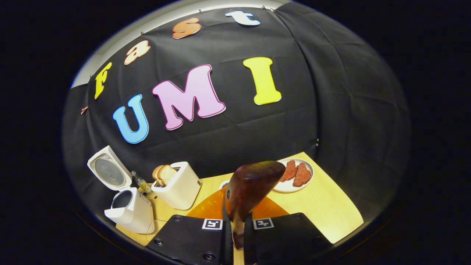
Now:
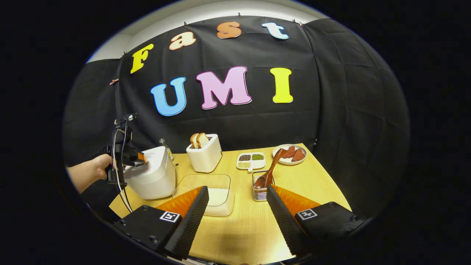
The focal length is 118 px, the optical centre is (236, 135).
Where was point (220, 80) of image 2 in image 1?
[180, 89]
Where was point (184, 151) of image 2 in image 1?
hidden
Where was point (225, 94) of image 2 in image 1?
[190, 106]
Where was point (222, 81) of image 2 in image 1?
[183, 90]
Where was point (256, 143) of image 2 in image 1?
[244, 160]
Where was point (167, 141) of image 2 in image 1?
[141, 173]
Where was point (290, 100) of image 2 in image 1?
[278, 97]
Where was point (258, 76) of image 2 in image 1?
[229, 73]
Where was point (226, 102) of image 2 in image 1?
[193, 116]
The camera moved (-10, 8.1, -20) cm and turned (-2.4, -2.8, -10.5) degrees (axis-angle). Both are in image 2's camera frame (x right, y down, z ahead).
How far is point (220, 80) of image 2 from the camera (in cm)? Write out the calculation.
Match in image 1: (180, 89)
Lens distortion: too large to triangulate
Depth by eye: about 71.7 cm
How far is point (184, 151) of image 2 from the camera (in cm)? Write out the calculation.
Match in image 1: hidden, so can't triangulate
Depth by eye: about 90.7 cm
